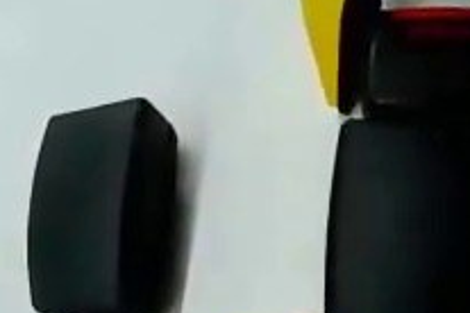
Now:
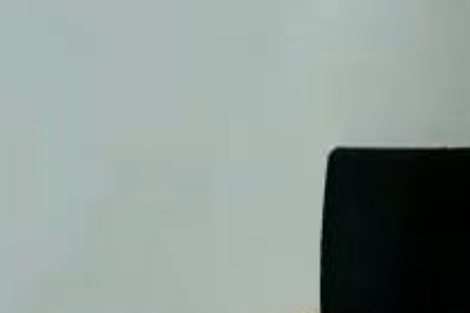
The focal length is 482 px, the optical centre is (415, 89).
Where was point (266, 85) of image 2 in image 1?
[91, 68]
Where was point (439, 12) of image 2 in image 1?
[220, 5]
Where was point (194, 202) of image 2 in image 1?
[29, 151]
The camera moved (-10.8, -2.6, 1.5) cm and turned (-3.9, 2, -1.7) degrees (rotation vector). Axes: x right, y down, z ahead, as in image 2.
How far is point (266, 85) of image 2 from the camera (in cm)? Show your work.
In image 1: (91, 68)
Lens distortion: too large to triangulate
Estimated depth ≈ 17.3 cm
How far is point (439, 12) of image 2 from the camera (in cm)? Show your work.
In image 1: (220, 5)
Lens distortion: too large to triangulate
Estimated depth ≈ 19.2 cm
